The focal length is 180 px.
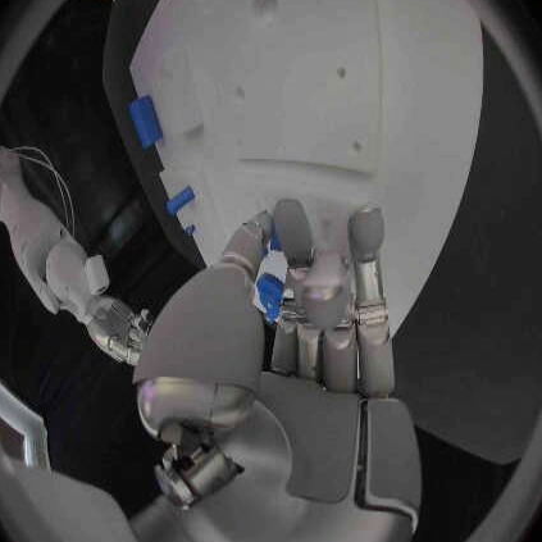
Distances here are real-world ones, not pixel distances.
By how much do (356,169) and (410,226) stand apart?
1.67 inches

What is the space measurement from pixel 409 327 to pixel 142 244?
123.0 cm

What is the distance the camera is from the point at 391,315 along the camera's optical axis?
12.5 cm

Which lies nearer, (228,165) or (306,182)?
(306,182)

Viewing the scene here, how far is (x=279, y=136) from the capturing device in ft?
0.32

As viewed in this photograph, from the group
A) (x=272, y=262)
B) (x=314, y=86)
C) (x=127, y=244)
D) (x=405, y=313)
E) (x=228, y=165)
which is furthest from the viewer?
(x=127, y=244)

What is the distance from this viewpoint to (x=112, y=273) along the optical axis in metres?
0.85

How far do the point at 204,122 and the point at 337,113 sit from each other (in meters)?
0.13

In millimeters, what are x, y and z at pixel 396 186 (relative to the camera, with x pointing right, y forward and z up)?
(69, 76, 37)

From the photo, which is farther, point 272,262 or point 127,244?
point 127,244

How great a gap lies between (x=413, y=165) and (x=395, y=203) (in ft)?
0.07

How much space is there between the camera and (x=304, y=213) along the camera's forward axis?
115 millimetres

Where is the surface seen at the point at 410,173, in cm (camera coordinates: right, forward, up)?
(7.3, 6.7, 4.0)

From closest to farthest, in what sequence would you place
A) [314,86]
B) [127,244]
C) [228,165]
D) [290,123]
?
[314,86] → [290,123] → [228,165] → [127,244]

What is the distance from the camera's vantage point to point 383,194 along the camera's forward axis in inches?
3.27

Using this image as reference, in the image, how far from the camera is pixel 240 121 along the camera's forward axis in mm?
108

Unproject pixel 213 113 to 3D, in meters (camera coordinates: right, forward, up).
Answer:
(-0.049, 0.121, 0.109)

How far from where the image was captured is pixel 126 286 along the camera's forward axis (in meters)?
0.97

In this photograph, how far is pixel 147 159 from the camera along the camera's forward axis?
0.975 feet

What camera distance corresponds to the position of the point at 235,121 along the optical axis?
11.2cm

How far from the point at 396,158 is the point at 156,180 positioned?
17.06 inches

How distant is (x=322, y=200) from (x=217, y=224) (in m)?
0.16

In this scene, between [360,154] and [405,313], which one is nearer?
[360,154]
